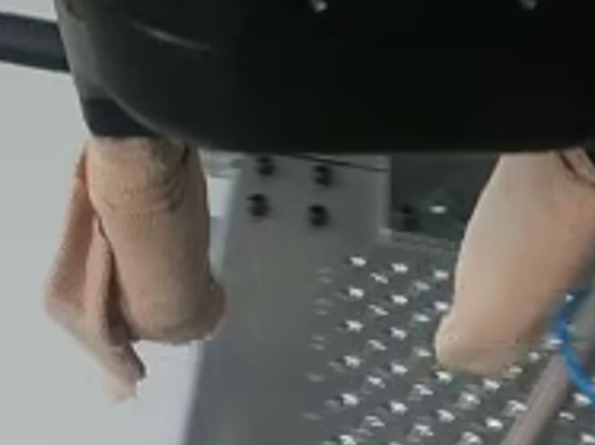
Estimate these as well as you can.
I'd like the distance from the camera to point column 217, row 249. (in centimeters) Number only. 44.6
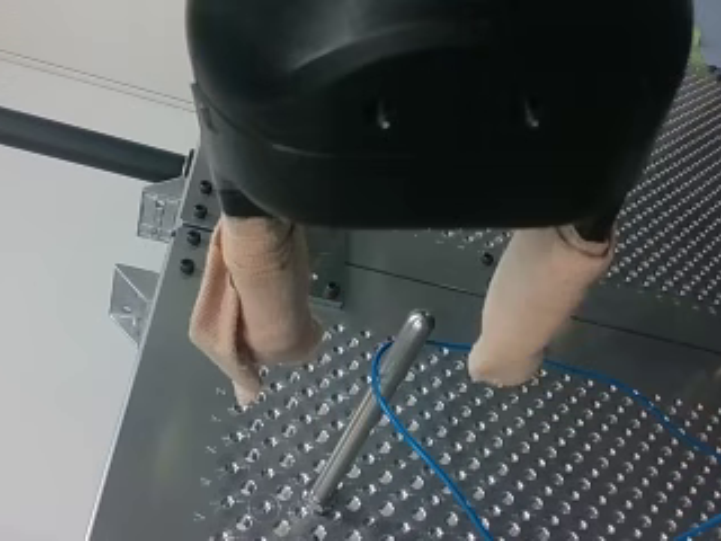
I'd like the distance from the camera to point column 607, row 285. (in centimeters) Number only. 62.2
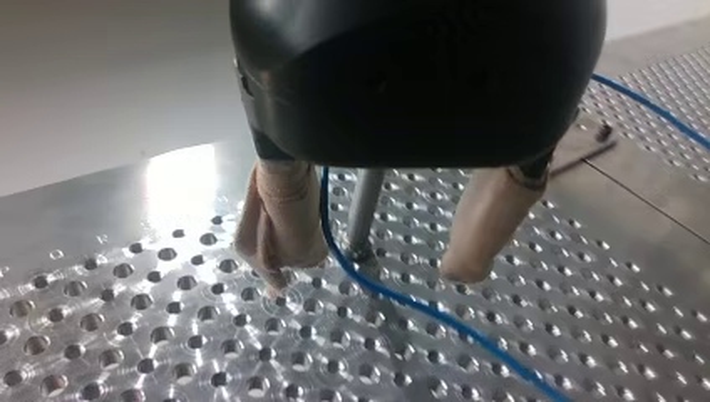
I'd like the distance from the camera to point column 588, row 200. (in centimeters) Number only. 32.8
